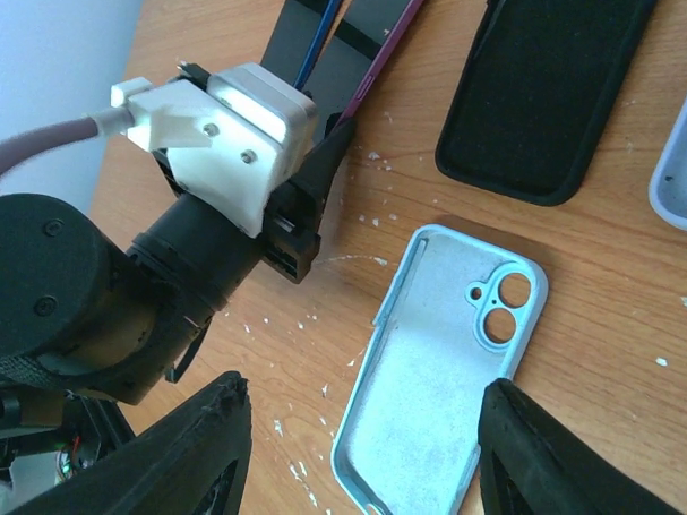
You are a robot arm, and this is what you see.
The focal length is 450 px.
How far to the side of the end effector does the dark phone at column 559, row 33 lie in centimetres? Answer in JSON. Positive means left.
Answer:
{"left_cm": -8.8}
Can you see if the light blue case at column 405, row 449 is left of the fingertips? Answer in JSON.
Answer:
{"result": false}
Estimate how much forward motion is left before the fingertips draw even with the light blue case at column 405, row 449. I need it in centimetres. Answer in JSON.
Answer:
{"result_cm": 8.1}
